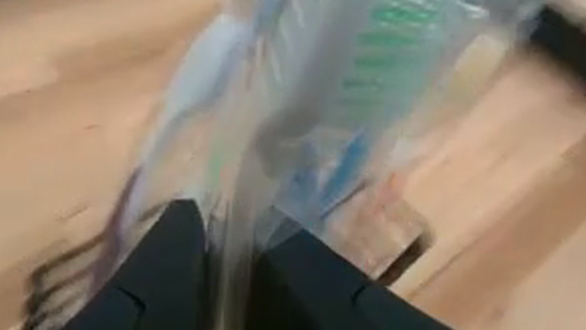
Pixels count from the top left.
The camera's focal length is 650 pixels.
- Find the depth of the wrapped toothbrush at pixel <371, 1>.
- 3.4 inches.
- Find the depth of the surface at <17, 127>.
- 14.2 inches.
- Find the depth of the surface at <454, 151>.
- 19.6 inches.
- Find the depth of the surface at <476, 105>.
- 21.4 inches.
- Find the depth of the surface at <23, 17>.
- 16.5 inches.
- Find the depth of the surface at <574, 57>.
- 24.4 inches.
